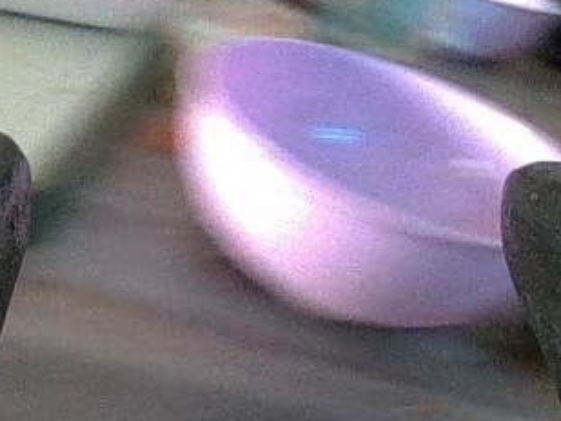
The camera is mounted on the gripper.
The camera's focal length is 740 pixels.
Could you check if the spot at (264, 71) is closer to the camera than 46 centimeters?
Yes.

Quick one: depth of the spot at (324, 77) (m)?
About 0.297 meters.

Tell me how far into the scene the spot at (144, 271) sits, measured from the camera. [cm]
23.7 centimeters from the camera.

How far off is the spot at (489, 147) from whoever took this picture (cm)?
It's roughly 29.9 centimeters from the lens.

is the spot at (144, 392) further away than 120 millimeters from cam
Yes.

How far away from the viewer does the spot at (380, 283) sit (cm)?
Its depth is about 22.2 centimeters.

